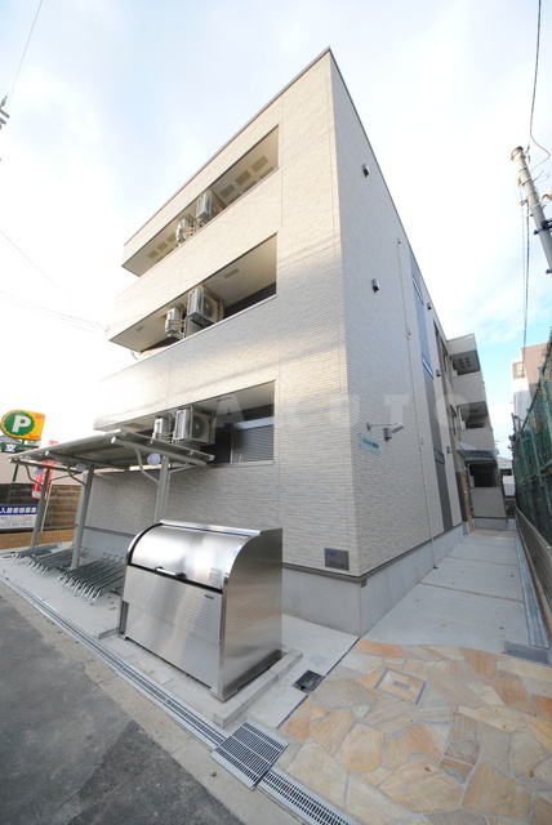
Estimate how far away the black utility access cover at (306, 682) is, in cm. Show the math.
Edge pixels: (317, 673), (300, 691)
Real span ≈ 18.9 cm
Apparent span = sqrt((317 - 300)^2 + (691 - 673)^2) = 25 px
Focal length ≈ 280 px
Depth = focal length * real span / apparent span = 280 * 18.9 / 25 = 211.7 cm
